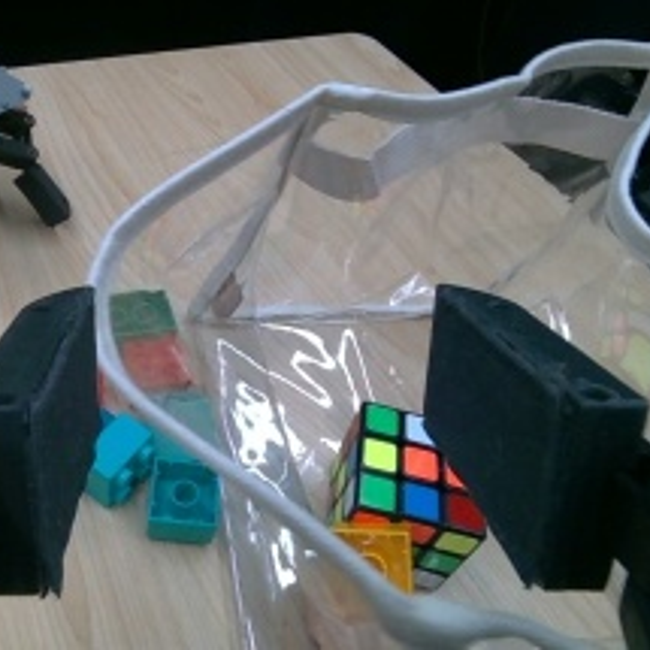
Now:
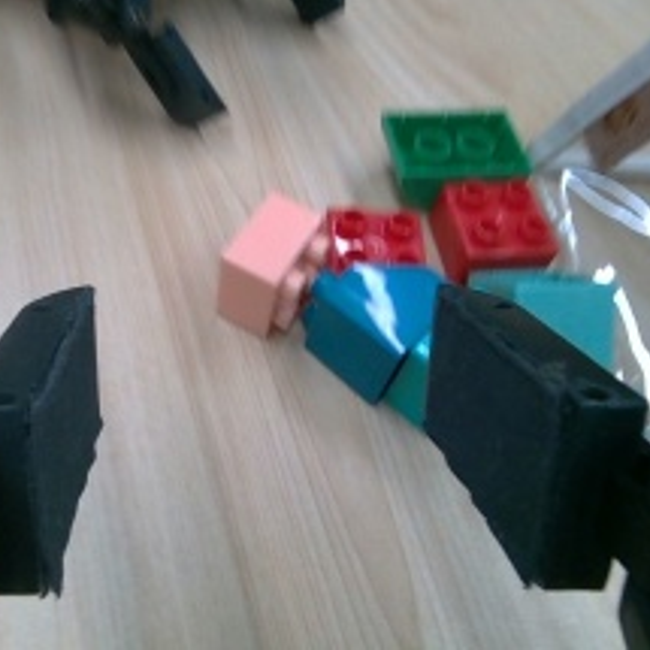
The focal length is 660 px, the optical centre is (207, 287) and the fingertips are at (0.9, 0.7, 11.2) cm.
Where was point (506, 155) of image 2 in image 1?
[163, 320]
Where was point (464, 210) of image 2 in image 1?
[132, 358]
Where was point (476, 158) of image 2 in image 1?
[144, 323]
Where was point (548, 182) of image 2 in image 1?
[190, 332]
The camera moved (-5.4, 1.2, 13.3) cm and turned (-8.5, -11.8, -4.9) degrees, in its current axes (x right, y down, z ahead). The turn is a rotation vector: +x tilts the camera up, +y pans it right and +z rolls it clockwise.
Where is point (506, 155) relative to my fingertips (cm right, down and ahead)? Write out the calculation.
In image 1: (163, 320)
Lens distortion: small
Corrected for the turn = (163, 320) rotated by (8.5, 11.8, 4.9) degrees = (301, 223)
Shift in x = 301 - 506 = -205 px
Pixels from centre = 301 - 207 = 94 px
Depth = (focal length * move right - pixels from centre * move ahead) / shift = (660 * (-5.4) - 94 * 13.3) / (-205) = (-3564 - 1250.2) / (-205) = -4814.2 / (-205) = 23.5 cm
Right of the camera = (x - centre x) * depth / focal length = (506 - 207) * 23.5 / 660 = 10.6 cm
Down from the camera = (y - centre y) * depth / focal length = (155 - 287) * 23.5 / 660 = -4.7 cm
From the fingertips = (right, down, depth) - fingertips = (10.6, -4.7, 23.5) - (0.9, 0.7, 11.2) = (9.7, -5.4, 12.3) cm
If I closed now, would that point be between the fingertips? no
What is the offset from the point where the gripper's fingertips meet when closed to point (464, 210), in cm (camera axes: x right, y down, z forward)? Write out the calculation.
In image 1: (132, 358)
Lens distortion: small
Corrected for the turn = (132, 358) rotated by (8.5, 11.8, 4.9) degrees = (267, 259)
Shift in x = 267 - 464 = -197 px
Pixels from centre = 267 - 207 = 60 px
Depth = (focal length * move right - pixels from centre * move ahead) / shift = (660 * (-5.4) - 60 * 13.3) / (-197) = (-3564 - 798) / (-197) = -4362 / (-197) = 22.1 cm
Right of the camera = (x - centre x) * depth / focal length = (464 - 207) * 22.1 / 660 = 8.6 cm
Down from the camera = (y - centre y) * depth / focal length = (210 - 287) * 22.1 / 660 = -2.6 cm
From the fingertips = (right, down, depth) - fingertips = (8.6, -2.6, 22.1) - (0.9, 0.7, 11.2) = (7.7, -3.3, 10.9) cm
If I closed now, would that point be between the fingertips? no
